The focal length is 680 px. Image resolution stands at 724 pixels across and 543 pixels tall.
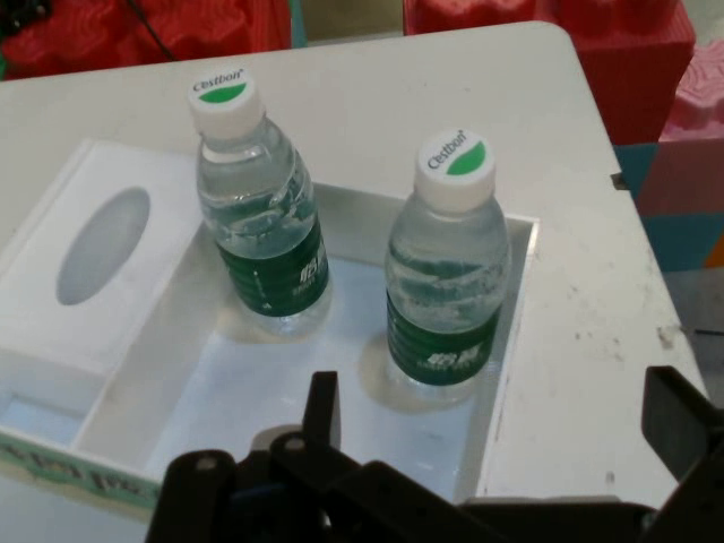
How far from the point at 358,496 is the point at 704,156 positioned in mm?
880

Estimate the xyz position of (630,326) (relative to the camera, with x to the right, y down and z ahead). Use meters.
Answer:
(0.170, 0.035, 0.436)

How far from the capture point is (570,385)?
1.369 ft

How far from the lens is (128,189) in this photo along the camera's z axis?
1.430 ft

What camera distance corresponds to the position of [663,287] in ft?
1.478

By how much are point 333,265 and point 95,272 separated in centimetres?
15.4

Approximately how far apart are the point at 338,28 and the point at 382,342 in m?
1.256

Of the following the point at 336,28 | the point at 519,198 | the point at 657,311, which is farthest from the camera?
the point at 336,28

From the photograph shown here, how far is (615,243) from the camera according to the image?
0.473m

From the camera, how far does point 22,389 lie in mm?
412

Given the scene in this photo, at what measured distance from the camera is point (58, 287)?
398 millimetres

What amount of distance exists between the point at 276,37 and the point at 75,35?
23.2cm

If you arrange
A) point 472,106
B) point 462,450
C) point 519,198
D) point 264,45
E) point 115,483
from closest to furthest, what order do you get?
point 115,483
point 462,450
point 519,198
point 472,106
point 264,45

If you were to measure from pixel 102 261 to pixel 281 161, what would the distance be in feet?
0.523

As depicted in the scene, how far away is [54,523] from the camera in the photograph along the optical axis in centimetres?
39.7

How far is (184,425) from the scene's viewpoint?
1.380 feet

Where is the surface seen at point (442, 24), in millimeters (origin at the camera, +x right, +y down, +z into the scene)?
(84, -259, 721)

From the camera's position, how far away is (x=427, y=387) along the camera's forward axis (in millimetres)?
393

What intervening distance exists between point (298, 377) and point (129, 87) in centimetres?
33.5

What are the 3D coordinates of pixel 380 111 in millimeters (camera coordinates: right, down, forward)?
(15, -133, 567)

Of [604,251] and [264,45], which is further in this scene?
[264,45]

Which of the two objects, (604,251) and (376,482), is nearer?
(376,482)
